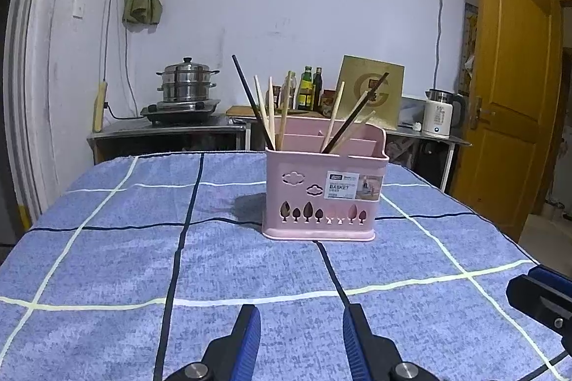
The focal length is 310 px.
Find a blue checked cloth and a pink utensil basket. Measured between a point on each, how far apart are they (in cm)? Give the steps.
Blue checked cloth: pixel (72, 315), depth ≈ 21.4 cm
Pink utensil basket: pixel (320, 197), depth ≈ 36.0 cm
Offset in the image plane ≈ 26.1 cm
Depth offset = 36.0 − 21.4 = 14.6 cm
Distance = √(offset in the image plane² + depth offset²) = √(26.1² + 14.6²) = 29.9 cm
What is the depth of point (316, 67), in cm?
152.8
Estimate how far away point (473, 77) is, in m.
1.28
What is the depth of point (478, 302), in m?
0.29
